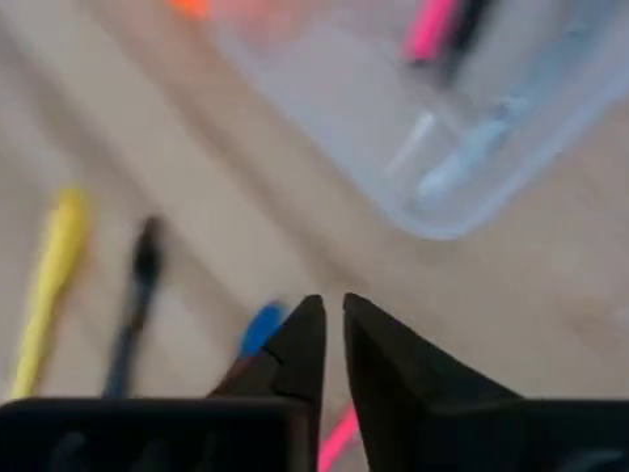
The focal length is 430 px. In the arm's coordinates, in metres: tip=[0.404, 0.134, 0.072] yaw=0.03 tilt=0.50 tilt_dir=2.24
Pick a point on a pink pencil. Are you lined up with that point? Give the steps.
Pink pencil: pixel (422, 51)
Going straight down, the gripper lands at: (370, 289)
Gap right in the picture ≈ 0.022 m
Gap up in the picture ≈ 0.096 m
Picture right, in the arm's axes = (cos(yaw), sin(yaw)) = (cos(0.03), sin(0.03)) = (1.000, 0.030)
Picture up, in the arm's axes = (-sin(yaw), cos(yaw)) = (-0.030, 1.000)
Move = gap right × picture right + gap up × picture up = 0.022 × (1.000, 0.030) + 0.096 × (-0.030, 1.000) = (0.019, 0.097) m
Goal = tip + move = (0.404, 0.134) + (0.019, 0.097) = (0.423, 0.231) m
Length of the move = √(0.019² + 0.097²) = 0.099 m
Lined up (within 0.02 m)? 0.099 ≥ 0.02, so no
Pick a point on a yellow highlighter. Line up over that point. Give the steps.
Yellow highlighter: pixel (67, 227)
Going straight down, the gripper lands at: (370, 289)
Gap right in the picture ≈ -0.147 m
Gap up in the picture ≈ 0.027 m
Picture right, in the arm's axes = (cos(yaw), sin(yaw)) = (cos(0.03), sin(0.03)) = (1.000, 0.030)
Picture up, in the arm's axes = (-sin(yaw), cos(yaw)) = (-0.030, 1.000)
Move = gap right × picture right + gap up × picture up = -0.147 × (1.000, 0.030) + 0.027 × (-0.030, 1.000) = (-0.148, 0.023) m
Goal = tip + move = (0.404, 0.134) + (-0.148, 0.023) = (0.256, 0.157) m
Length of the move = √((-0.148)² + 0.023²) = 0.150 m
Lined up to begin with (within 0.02 m)? 0.150 ≥ 0.02, so no
